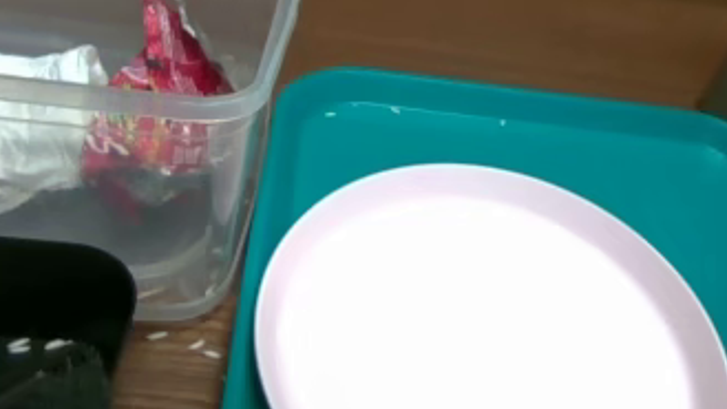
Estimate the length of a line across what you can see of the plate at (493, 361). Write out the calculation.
True span ~ 18.4 cm
Opposite edges: (257, 344), (721, 344)
Span in the image = 721 - 257 = 464 px
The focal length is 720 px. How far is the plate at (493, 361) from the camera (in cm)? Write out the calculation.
Depth = focal length * true span / span in the image = 720 * 18.4 / 464 = 28.6 cm
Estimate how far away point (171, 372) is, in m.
0.26
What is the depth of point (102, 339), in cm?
24.3
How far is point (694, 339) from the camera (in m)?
0.30
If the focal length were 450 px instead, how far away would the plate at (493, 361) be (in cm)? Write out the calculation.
Depth = focal length * true span / span in the image = 450 * 18.4 / 464 = 17.8 cm
